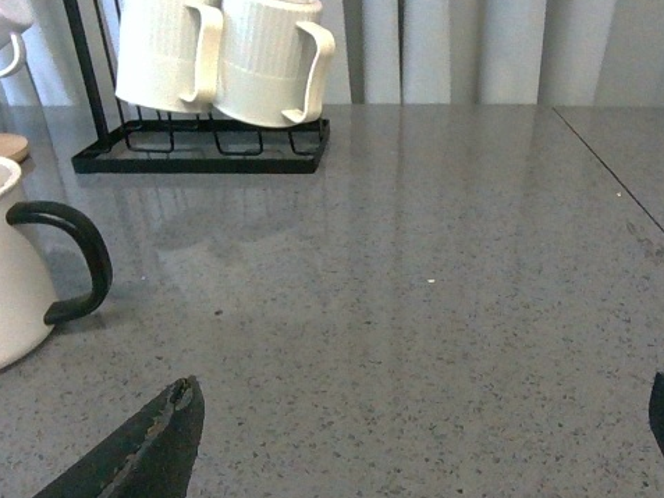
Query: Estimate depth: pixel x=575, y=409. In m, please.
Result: 0.236 m
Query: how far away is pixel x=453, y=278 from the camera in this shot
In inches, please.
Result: 13.2 in
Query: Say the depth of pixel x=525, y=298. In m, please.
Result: 0.314 m
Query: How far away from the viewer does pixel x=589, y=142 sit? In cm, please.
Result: 55.7 cm
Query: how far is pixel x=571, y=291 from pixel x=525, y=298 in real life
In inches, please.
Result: 1.2 in
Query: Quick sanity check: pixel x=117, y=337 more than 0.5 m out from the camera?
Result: no
